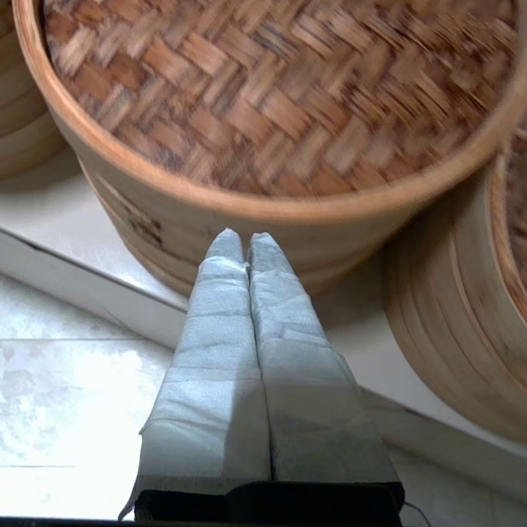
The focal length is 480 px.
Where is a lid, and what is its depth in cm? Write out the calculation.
Location: (288, 97)
Edges: (75, 98), (498, 98)
Span in the image = 498 - 75 = 423 px
Actual span ≈ 20.5 cm
Distance = focal length · actual span / span in the image = 480 · 20.5 / 423 = 23.3 cm
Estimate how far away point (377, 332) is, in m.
0.418
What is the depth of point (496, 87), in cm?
23.0
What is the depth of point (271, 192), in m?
0.219
